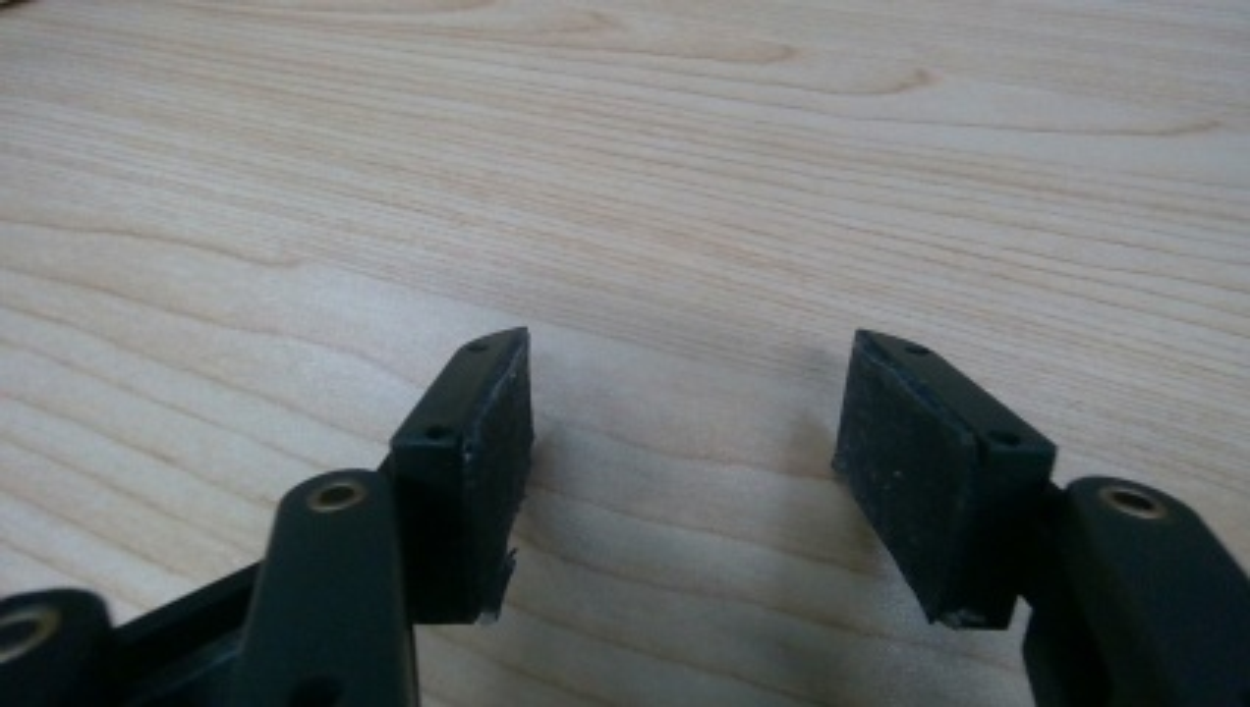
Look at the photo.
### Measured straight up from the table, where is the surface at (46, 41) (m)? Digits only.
0.000

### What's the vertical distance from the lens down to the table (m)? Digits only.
0.102

